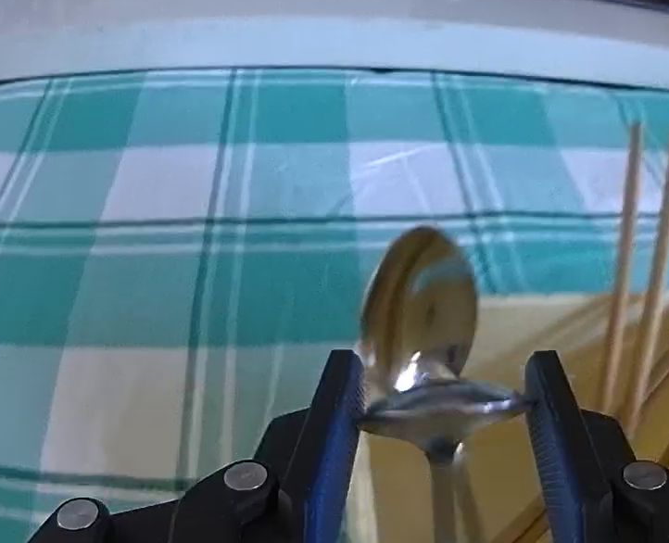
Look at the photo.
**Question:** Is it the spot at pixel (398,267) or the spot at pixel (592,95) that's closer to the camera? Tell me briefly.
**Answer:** The spot at pixel (398,267), it seems.

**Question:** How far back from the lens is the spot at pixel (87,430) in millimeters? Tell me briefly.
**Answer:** The camera is 276 mm from the spot at pixel (87,430).

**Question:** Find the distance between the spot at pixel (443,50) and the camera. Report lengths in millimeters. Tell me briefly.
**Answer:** Around 469 mm.

